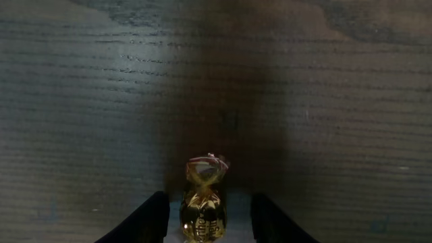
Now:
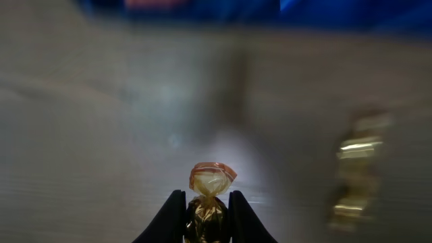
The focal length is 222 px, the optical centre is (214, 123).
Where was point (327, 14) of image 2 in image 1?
out of view
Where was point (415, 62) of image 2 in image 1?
out of view
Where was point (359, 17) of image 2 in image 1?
out of view
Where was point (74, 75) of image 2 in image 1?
out of view
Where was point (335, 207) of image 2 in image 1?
out of view
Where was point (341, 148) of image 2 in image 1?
out of view
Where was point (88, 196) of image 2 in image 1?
[55, 219]
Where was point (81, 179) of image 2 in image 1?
[39, 191]
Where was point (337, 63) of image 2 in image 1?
out of view
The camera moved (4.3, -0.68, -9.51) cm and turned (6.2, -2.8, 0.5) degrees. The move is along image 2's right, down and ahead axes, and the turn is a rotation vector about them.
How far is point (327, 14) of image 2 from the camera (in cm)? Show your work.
Match in image 1: out of view, so can't triangulate
Estimated depth: about 16.6 cm
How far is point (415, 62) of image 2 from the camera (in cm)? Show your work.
Match in image 1: out of view, so can't triangulate
Estimated depth: about 17.4 cm
